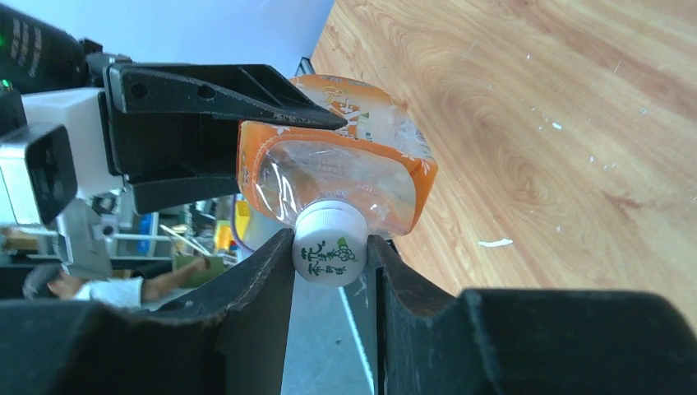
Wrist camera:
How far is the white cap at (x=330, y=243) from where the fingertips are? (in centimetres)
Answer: 1.6
